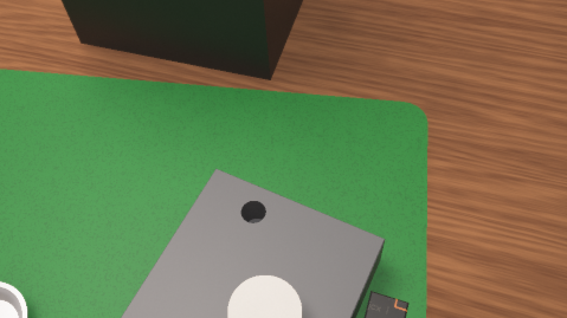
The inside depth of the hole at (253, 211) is 2.2 centimetres.
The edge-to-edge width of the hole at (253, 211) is 1.4 centimetres.
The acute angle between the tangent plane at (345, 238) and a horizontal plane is 0 degrees.
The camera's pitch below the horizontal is 57 degrees.
